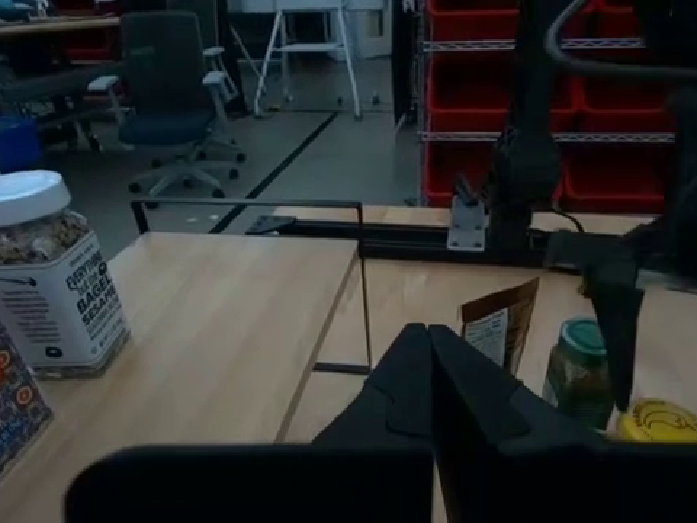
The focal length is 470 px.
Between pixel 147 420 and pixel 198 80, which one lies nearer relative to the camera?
pixel 147 420

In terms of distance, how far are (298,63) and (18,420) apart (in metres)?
5.767

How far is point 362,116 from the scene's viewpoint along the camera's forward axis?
4.656m

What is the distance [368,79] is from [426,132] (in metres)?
3.738

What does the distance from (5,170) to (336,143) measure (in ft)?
7.212

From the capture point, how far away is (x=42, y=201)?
233 millimetres

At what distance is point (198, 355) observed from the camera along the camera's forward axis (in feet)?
0.929

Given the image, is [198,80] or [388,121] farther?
[388,121]

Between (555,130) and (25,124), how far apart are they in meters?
2.715

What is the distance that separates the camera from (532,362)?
18.05 inches

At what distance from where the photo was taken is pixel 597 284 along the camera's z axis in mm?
259

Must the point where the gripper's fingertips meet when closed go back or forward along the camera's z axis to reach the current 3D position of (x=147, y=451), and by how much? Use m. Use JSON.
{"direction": "back", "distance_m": 0.071}

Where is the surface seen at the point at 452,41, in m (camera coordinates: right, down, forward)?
(0.376, -0.792, 1.665)

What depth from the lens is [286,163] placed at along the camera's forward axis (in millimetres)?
3530

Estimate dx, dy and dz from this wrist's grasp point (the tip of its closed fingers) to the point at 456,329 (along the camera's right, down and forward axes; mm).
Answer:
(101, 55, 404)

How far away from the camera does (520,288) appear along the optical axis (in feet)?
1.182

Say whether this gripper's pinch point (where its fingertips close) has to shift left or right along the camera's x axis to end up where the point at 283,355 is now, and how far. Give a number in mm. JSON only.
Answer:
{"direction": "left", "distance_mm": 56}

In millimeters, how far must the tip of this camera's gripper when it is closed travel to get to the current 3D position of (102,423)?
204

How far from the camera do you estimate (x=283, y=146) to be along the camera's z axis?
3.910 m

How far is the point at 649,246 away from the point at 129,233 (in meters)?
2.750

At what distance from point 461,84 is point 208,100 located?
1780 mm

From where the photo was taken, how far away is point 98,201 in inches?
121.54

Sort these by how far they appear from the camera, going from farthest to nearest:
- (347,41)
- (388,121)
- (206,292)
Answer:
(347,41) > (388,121) > (206,292)

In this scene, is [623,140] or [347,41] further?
[347,41]

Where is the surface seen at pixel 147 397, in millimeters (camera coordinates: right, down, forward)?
(-106, 72, 256)

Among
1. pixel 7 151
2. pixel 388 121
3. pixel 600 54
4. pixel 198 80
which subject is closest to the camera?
pixel 600 54

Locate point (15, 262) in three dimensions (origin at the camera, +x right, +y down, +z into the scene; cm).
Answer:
(-15.7, 0.0, 23.5)
